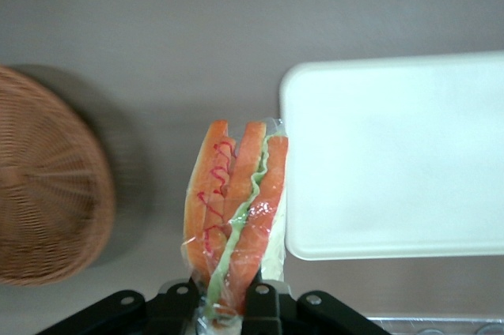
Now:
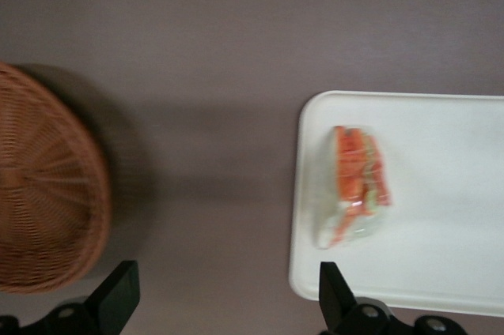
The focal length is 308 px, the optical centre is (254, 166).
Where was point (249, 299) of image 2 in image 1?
hidden
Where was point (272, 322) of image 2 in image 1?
hidden
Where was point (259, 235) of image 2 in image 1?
hidden
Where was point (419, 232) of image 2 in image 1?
[398, 187]
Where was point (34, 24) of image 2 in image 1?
[21, 25]
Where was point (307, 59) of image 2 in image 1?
[282, 38]
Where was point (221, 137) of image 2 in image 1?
[210, 118]
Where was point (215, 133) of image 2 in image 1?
[205, 114]
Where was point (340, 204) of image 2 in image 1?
moved
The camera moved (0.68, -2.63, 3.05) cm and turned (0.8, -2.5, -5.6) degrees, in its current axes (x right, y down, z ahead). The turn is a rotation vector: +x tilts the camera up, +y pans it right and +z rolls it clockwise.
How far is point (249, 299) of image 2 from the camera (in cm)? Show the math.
In image 1: hidden, so can't triangulate
Depth by eye ≈ 41.0 cm
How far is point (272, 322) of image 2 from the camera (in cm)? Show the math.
In image 1: hidden, so can't triangulate
Depth by eye ≈ 41.5 cm
